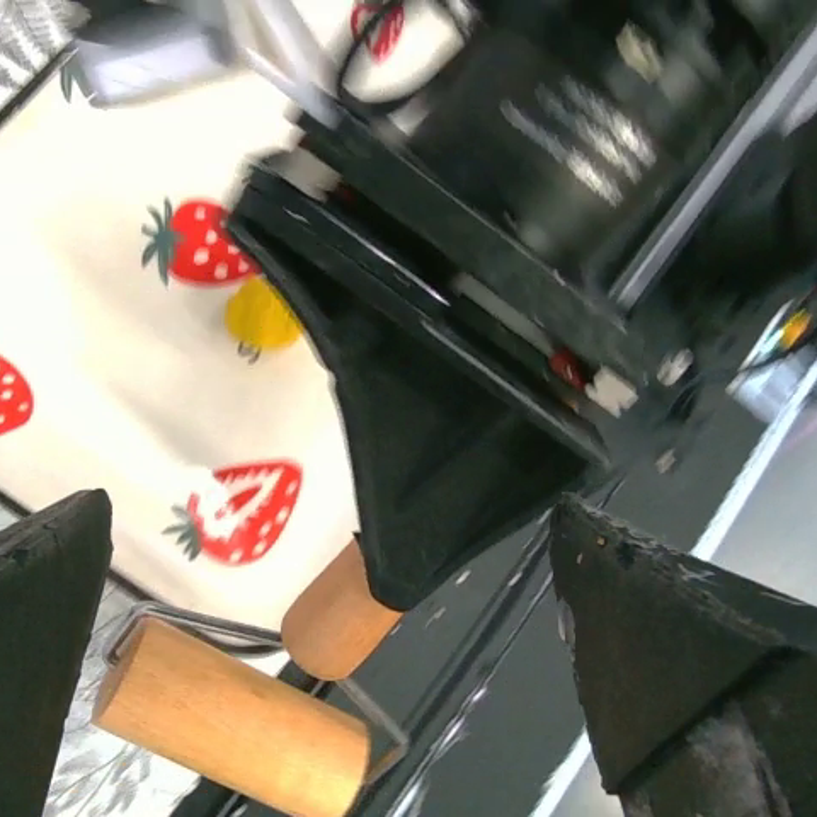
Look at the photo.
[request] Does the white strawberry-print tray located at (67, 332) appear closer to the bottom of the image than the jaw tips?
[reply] No.
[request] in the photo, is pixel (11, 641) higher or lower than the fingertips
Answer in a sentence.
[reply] In the photo, pixel (11, 641) appears lower than the fingertips.
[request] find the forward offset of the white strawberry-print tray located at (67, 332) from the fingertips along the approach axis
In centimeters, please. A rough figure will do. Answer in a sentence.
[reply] The gripper's remaining advance to be level with the white strawberry-print tray located at (67, 332) is 17 cm.
